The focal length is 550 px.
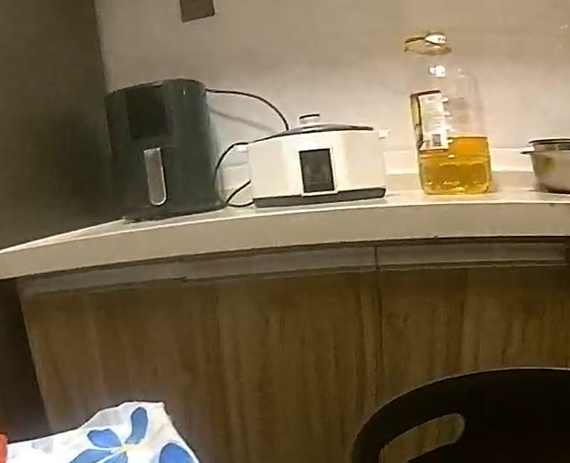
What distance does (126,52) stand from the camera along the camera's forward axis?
138.8 centimetres

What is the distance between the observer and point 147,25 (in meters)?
1.38

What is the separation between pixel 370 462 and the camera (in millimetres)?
266

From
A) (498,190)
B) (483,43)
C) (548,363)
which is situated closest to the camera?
(548,363)

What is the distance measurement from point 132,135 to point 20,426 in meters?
0.64

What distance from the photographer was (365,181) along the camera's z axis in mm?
1057

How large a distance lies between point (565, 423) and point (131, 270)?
692 mm

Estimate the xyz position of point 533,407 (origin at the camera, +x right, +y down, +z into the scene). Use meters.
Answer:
(0.168, 0.105, 0.325)

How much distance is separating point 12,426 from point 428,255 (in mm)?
751

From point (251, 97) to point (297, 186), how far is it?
1.351 feet

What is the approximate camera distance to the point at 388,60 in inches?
50.98

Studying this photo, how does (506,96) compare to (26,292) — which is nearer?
(26,292)

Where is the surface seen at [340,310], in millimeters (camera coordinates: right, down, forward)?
(82, 114, 807)

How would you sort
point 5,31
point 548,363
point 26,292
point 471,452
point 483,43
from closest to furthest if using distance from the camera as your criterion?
point 471,452 → point 548,363 → point 26,292 → point 5,31 → point 483,43

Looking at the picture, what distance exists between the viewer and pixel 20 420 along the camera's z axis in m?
0.86

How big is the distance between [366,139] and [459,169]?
0.639ft

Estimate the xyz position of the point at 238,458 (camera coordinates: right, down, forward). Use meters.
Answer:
(-0.074, 0.374, 0.857)

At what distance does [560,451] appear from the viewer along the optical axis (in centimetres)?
31.6

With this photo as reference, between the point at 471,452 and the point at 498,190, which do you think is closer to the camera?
the point at 471,452

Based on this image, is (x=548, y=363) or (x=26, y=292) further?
(x=26, y=292)

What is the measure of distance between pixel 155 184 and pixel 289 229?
420 mm

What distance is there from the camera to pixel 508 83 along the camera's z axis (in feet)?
4.12

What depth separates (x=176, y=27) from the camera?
4.474 feet
